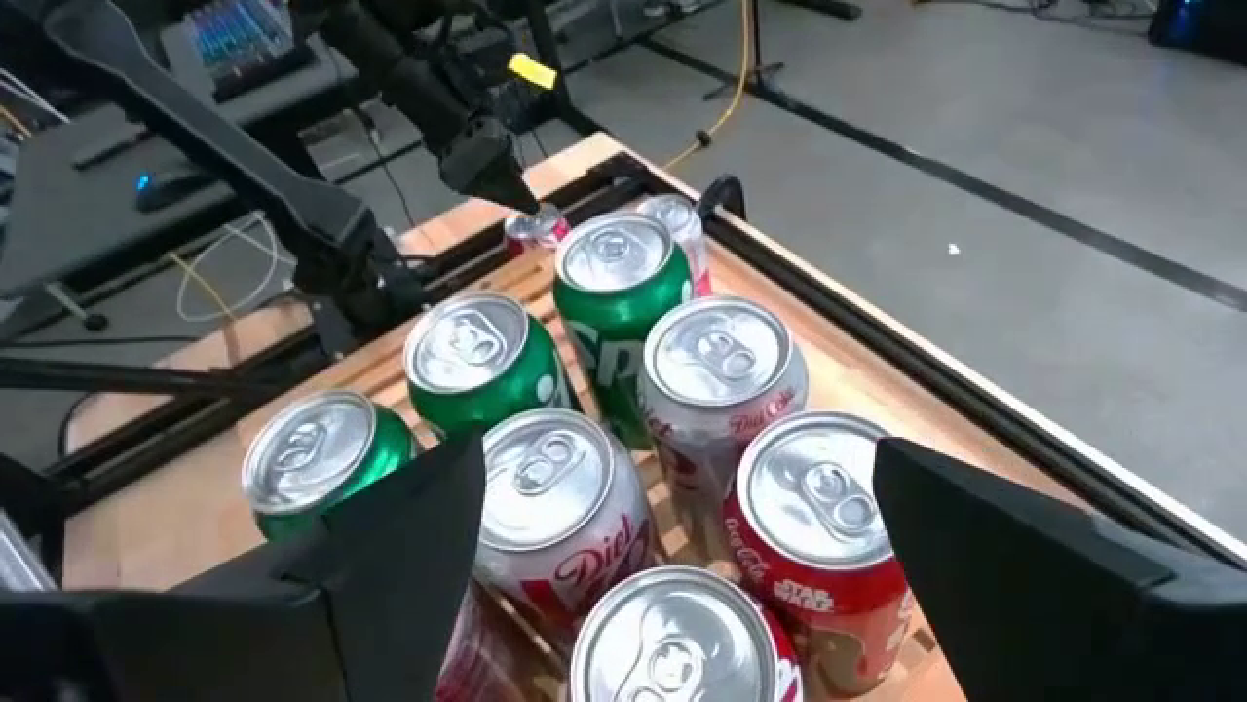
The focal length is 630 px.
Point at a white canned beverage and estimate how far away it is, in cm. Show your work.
Pixel: (566, 515)
Edge pixels: (487, 582), (621, 445)
Apparent size = sqrt((621 - 487)^2 + (582 - 445)^2) = 192 px
Real size: about 6.2 cm
Distance from the camera = focal length * real size / apparent size = 630 * 6.2 / 192 = 20.3 cm
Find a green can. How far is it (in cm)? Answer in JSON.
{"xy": [336, 441], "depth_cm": 23.6}
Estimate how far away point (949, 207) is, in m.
1.932
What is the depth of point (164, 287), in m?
2.448
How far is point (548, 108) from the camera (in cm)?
276.6
